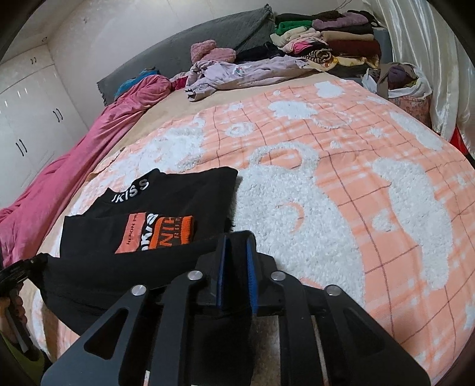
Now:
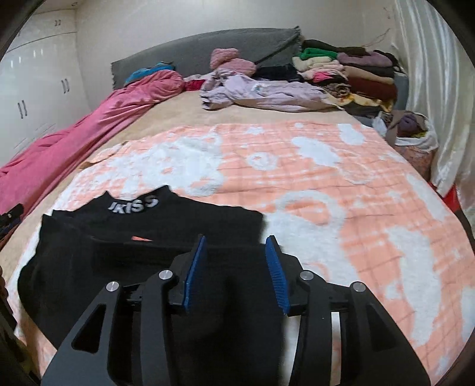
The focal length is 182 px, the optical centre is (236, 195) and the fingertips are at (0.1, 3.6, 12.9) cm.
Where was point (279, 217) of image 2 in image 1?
[252, 169]
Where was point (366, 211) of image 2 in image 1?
[343, 149]
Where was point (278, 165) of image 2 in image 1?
[254, 129]
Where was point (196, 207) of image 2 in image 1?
[180, 178]
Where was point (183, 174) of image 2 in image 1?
[171, 157]
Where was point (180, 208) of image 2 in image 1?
[167, 183]
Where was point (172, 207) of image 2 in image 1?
[161, 183]
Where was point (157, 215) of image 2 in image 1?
[149, 193]
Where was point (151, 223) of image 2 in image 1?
[144, 200]
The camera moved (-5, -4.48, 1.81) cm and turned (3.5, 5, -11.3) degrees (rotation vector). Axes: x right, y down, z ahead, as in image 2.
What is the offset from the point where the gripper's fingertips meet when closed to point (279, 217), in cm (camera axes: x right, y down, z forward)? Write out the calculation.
Match in image 1: (252, 169)
Lens distortion: small
Without the rotation = (252, 169) rotated by (-3.5, -5, 11.3) degrees = (240, 182)
Parallax in x = 240 - 279 = -39 px
Pixels from centre = 240 - 236 = 4 px
Depth = (focal length * move right - pixels from centre * move ahead) / parallax = (182 * (-5) - 4 * 1.81) / (-39) = (-910 - 7.24) / (-39) = -917.24 / (-39) = 23.5 cm
Right of the camera ~ 5.7 cm
Down from the camera ~ 2.9 cm
Offset = (right, down, depth) - fingertips = (5.7, 2.9, 23.5) - (0.1, 3.6, 12.9) = (5.6, -0.7, 10.6) cm
Between the fingers? no
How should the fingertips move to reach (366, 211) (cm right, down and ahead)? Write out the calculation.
Match in image 1: (343, 149)
Lens distortion: too large to triangulate
Estimated depth ~ 21.5 cm
Right of the camera ~ 19.0 cm
Down from the camera ~ 2.3 cm
Offset = (right, down, depth) - fingertips = (19.0, 2.3, 21.5) - (0.1, 3.6, 12.9) = (18.9, -1.3, 8.6) cm
Between the fingers? no
